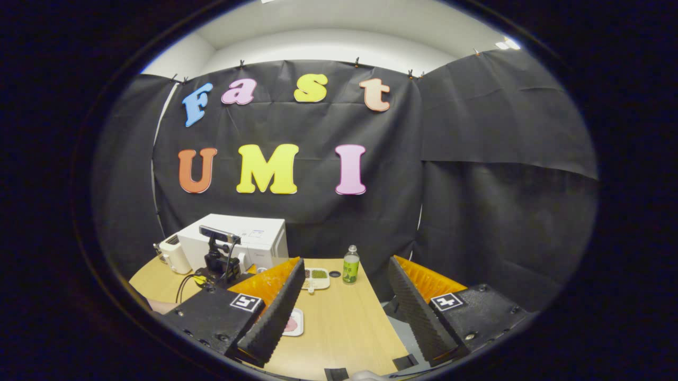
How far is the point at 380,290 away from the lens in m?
1.068

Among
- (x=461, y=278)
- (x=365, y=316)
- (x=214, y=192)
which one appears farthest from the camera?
(x=214, y=192)

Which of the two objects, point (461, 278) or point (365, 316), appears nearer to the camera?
point (365, 316)

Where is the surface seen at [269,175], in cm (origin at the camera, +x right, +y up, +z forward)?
(-38.8, 11.8, 86.1)

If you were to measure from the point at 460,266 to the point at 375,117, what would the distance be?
1042 millimetres

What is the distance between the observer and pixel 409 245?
101.1cm

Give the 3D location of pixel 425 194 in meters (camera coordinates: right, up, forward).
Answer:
(0.505, 0.000, 0.933)

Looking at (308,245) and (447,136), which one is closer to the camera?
(447,136)

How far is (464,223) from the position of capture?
2.132ft

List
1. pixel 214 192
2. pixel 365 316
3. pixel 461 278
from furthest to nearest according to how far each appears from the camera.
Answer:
1. pixel 214 192
2. pixel 461 278
3. pixel 365 316

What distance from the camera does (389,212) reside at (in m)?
0.967

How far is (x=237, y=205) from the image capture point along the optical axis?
83.0 cm

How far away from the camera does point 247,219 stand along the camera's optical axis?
701 millimetres

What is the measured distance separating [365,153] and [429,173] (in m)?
0.398

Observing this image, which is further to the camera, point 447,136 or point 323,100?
point 323,100

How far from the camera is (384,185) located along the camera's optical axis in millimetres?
944

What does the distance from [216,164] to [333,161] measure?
27.03 inches

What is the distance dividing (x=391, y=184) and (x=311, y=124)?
59.2 centimetres

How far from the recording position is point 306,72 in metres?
0.778

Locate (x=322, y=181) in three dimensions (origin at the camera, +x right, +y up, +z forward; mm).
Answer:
(-102, 81, 910)

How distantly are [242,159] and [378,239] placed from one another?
3.139 feet

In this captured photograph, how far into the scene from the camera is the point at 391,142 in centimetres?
90.5

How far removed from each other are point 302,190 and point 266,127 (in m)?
0.458
